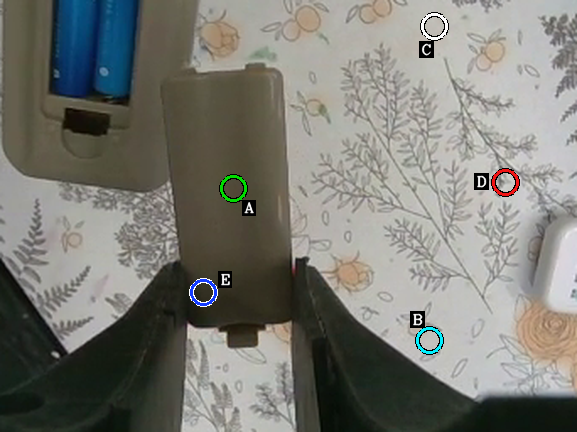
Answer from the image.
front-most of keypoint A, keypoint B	Keypoint A
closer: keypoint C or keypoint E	Keypoint E
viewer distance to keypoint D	350 mm
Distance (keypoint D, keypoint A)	248 mm
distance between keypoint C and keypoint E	232 mm
